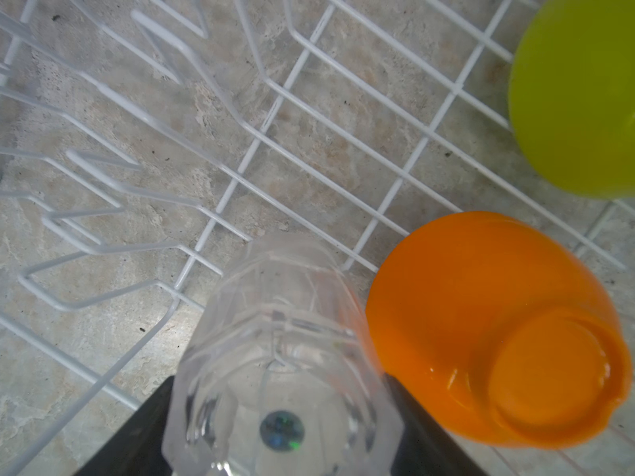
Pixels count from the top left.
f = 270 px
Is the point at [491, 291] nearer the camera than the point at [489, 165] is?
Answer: yes
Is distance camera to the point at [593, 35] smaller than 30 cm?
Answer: yes
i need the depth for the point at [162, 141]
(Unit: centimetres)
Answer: approximately 16.4 cm
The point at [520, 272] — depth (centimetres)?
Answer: approximately 12.5 cm
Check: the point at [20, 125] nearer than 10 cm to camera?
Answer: no
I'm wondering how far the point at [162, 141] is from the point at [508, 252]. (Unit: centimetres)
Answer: approximately 20.0 cm
